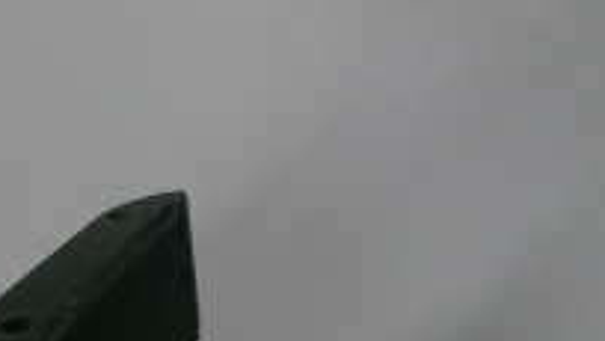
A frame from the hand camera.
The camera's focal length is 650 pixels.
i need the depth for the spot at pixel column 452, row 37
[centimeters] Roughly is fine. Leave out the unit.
21

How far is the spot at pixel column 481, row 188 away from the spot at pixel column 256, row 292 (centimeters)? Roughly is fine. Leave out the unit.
7

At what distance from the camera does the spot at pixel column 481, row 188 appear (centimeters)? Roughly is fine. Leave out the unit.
17

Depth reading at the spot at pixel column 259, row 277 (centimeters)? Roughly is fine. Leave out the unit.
18

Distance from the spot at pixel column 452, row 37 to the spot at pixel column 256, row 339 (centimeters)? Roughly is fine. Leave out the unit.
11

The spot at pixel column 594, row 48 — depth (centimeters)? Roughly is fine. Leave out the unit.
19

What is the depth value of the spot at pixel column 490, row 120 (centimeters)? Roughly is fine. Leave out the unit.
18

